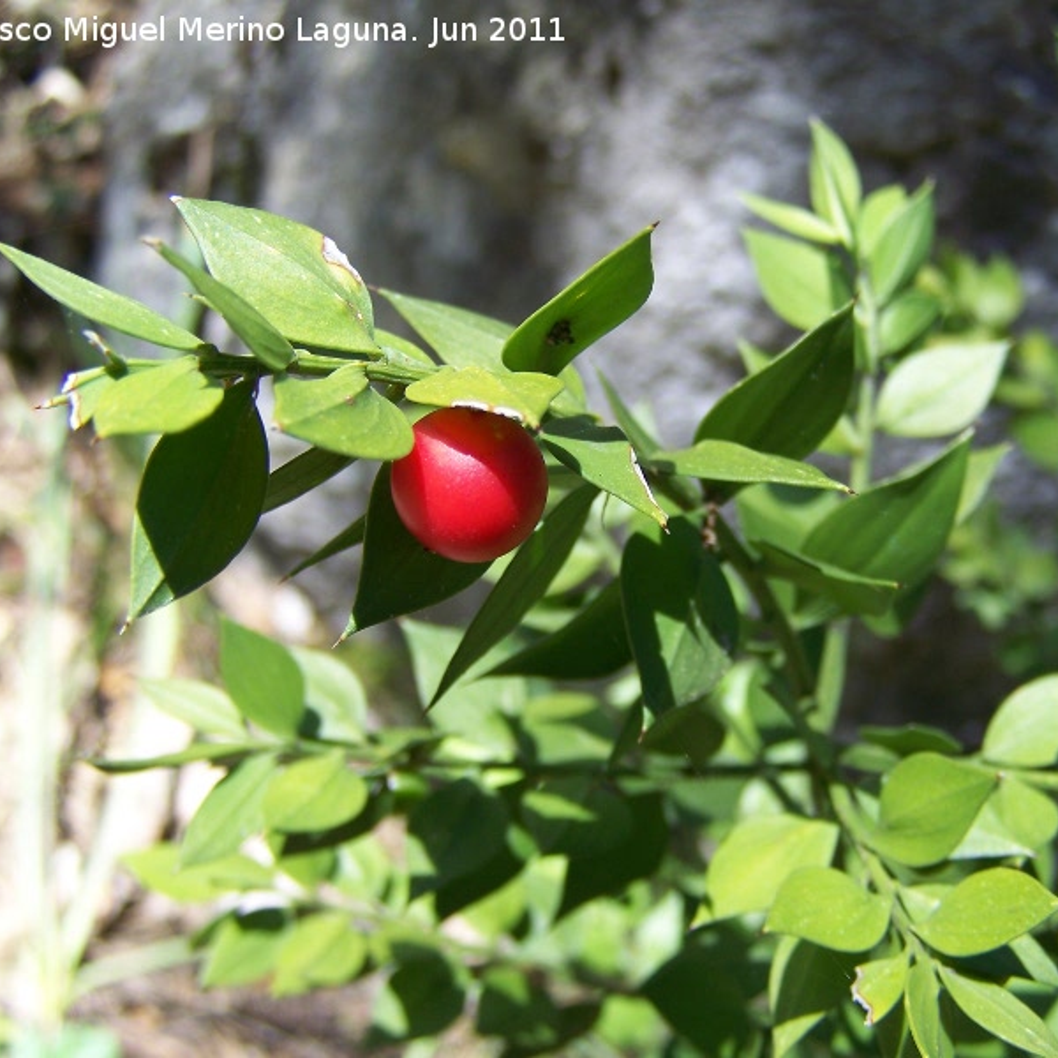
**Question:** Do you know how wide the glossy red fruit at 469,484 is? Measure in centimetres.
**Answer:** 1.1 cm

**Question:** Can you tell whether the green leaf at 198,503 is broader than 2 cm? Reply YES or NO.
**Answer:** NO

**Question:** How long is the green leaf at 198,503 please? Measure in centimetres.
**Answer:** 2.0 cm

